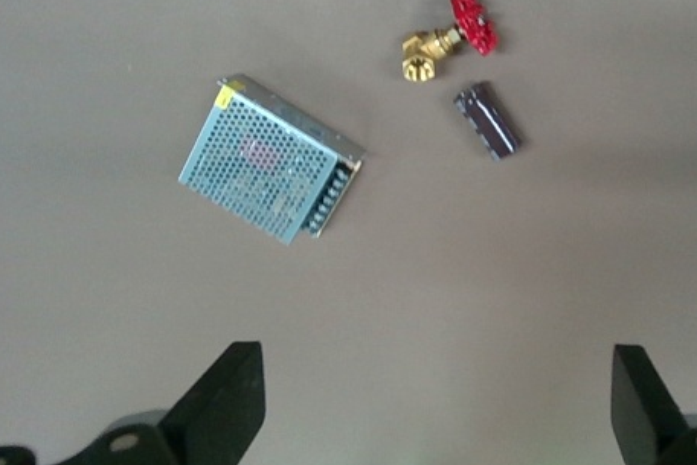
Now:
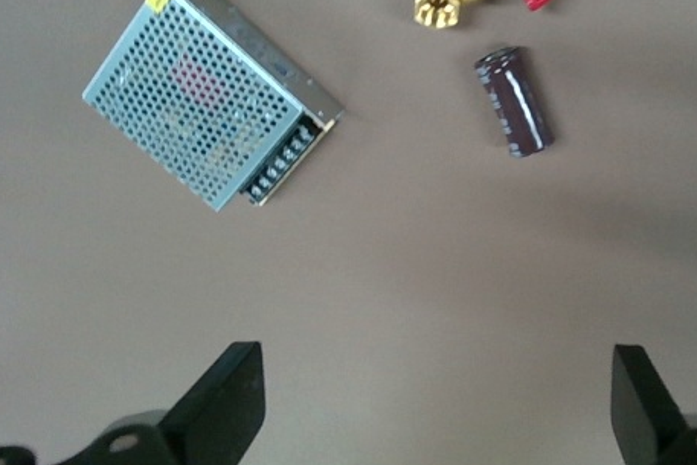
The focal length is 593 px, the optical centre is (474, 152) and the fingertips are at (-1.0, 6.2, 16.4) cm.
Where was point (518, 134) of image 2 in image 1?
[494, 144]
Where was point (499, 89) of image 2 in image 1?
[474, 114]
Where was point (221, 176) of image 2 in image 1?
[287, 217]
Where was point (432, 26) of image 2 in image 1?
[418, 80]
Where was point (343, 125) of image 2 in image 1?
[368, 163]
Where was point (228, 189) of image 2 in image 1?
[293, 227]
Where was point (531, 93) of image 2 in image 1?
[498, 113]
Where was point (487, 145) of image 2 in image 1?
[475, 157]
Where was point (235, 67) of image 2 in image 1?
[285, 137]
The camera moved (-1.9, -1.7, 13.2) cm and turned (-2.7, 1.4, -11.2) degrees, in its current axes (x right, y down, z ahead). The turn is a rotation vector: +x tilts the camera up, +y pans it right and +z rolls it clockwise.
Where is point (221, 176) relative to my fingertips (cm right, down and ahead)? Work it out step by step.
In image 1: (287, 217)
Lens distortion: small
Corrected for the turn = (287, 217) rotated by (2.7, -1.4, 11.2) degrees = (265, 150)
Disparity in x = 265 - 221 = 44 px
Pixels from centre = 265 - 474 = -209 px
Depth = (focal length × move right - pixels from centre × move ahead) / disparity = (593 × (-1.9) - (-209) × 13.2) / 44 = (-1126.7 - (-2758.8)) / 44 = 1632.1 / 44 = 37.1 cm
Right of the camera = (x - centre x) × depth / focal length = (221 - 474) × 37.1 / 593 = -15.8 cm
Down from the camera = (y - centre y) × depth / focal length = (176 - 152) × 37.1 / 593 = 1.5 cm
Offset = (right, down, depth) - fingertips = (-15.8, 1.5, 37.1) - (-1.0, 6.2, 16.4) = (-14.8, -4.7, 20.7) cm
Between the fingers? no
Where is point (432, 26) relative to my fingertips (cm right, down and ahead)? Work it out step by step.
In image 1: (418, 80)
Lens distortion: small
Corrected for the turn = (418, 80) rotated by (2.7, -1.4, 11.2) degrees = (421, 40)
Disparity in y = 40 - 26 = 14 px
Pixels from centre = 40 - 152 = -112 px
Depth = (focal length × move down - pixels from centre × move ahead) / disparity = (593 × (-1.7) - (-112) × 13.2) / 14 = (-1008.1 - (-1478.4)) / 14 = 470.3 / 14 = 33.6 cm
Right of the camera = (x - centre x) × depth / focal length = (432 - 474) × 33.6 / 593 = -2.4 cm
Down from the camera = (y - centre y) × depth / focal length = (26 - 152) × 33.6 / 593 = -7.1 cm
Offset = (right, down, depth) - fingertips = (-2.4, -7.1, 33.6) - (-1.0, 6.2, 16.4) = (-1.4, -13.3, 17.2) cm
Between the fingers? no
